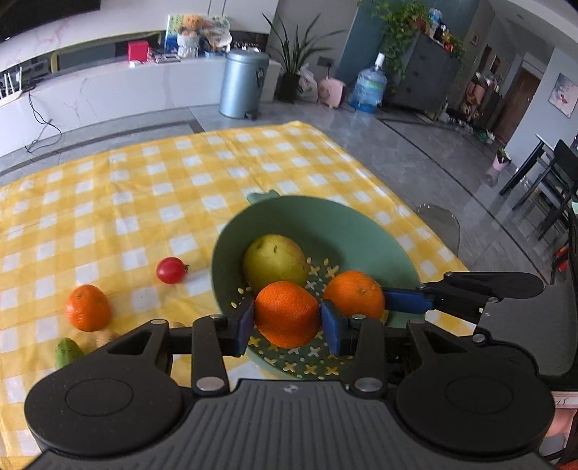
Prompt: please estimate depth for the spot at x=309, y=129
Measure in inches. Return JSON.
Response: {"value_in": 23.7}

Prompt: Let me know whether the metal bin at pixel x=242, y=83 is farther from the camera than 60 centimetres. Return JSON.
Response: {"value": true}

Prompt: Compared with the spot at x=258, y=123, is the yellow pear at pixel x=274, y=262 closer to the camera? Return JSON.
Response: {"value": true}

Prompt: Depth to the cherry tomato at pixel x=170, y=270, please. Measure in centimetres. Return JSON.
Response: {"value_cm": 25.5}

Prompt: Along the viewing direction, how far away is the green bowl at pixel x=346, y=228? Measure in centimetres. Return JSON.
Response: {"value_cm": 30.1}

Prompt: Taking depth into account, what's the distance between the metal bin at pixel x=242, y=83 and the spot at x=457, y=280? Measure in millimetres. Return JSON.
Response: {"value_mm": 1501}

